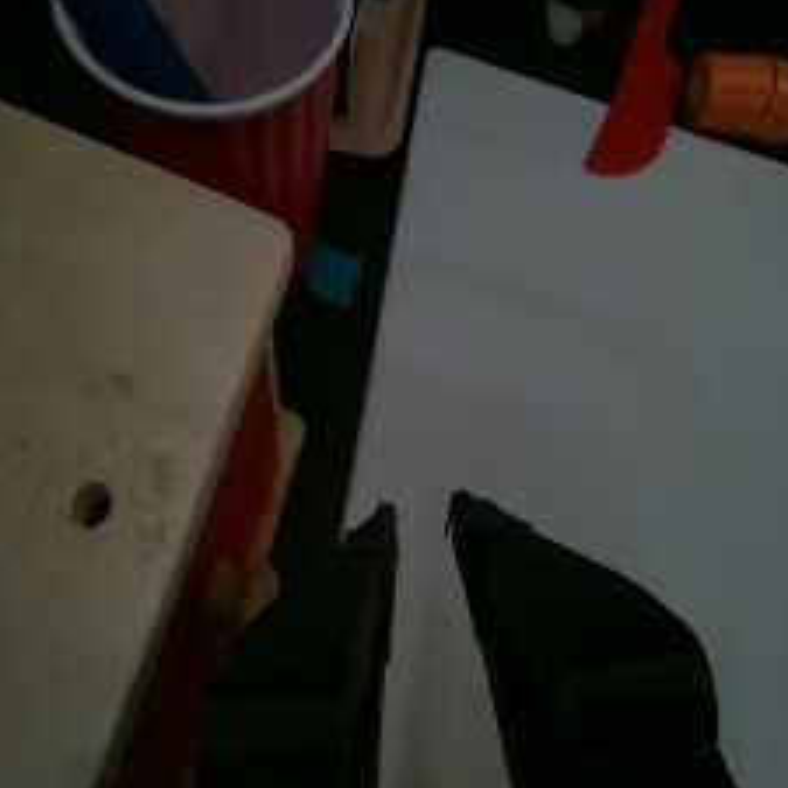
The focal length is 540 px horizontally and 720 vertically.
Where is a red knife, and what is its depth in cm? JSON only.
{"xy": [642, 89], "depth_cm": 34.5}
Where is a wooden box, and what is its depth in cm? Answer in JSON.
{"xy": [89, 404], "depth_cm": 12.6}
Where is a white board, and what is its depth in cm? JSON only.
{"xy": [614, 404], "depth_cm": 26.7}
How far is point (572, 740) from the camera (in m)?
0.07
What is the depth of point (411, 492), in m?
0.24
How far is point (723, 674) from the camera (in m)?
0.23
